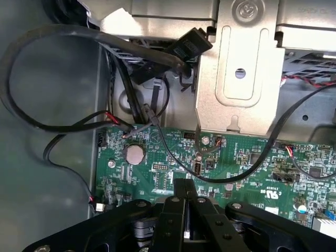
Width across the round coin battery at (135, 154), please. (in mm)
22 millimetres.

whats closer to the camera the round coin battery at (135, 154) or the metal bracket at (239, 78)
The metal bracket.

